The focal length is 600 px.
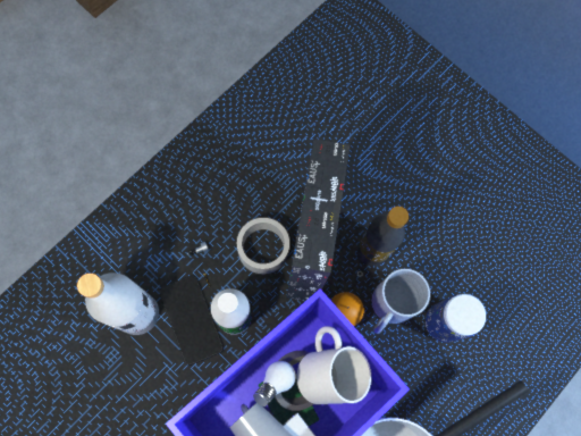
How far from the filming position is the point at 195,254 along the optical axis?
3.620ft

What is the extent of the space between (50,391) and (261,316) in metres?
0.38

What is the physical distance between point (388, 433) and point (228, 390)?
0.29 m

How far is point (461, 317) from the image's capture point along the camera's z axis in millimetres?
962

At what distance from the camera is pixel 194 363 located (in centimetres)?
104.3

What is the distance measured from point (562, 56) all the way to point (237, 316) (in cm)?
68.9

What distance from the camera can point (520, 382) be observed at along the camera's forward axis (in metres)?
0.94

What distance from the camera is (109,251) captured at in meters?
1.10

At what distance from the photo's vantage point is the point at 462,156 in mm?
1178

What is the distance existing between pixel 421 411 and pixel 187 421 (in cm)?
40.3

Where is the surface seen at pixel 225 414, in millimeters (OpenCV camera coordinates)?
(-112, 339, 1024)

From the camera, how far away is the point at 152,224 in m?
1.12

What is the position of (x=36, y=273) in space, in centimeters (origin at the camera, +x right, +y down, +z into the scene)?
(-45.8, 10.0, 108.3)

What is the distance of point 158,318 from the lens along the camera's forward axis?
1069 millimetres

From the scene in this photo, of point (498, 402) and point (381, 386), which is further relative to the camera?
point (381, 386)
